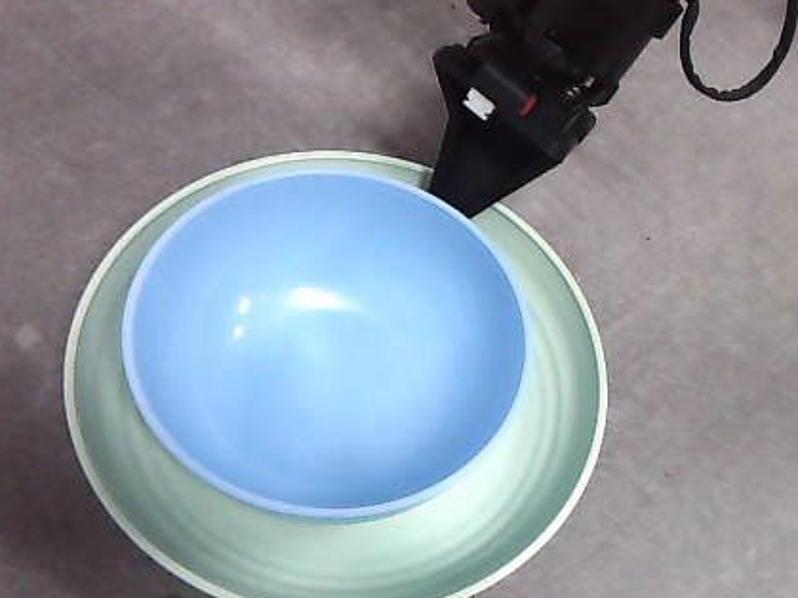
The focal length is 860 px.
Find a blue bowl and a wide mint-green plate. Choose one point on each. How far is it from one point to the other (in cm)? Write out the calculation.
Blue bowl: at (326, 336), depth ≈ 35.0 cm
Wide mint-green plate: at (414, 560), depth ≈ 30.6 cm
Offset in the image plane ≈ 9.3 cm
Depth offset = 35.0 - 30.6 = 4.4 cm
Distance = √(offset in the image plane² + depth offset²) = √(9.3² + 4.4²) = 10.3 cm
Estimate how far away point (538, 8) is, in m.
0.334
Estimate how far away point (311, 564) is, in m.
0.298
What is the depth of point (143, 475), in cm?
30.1
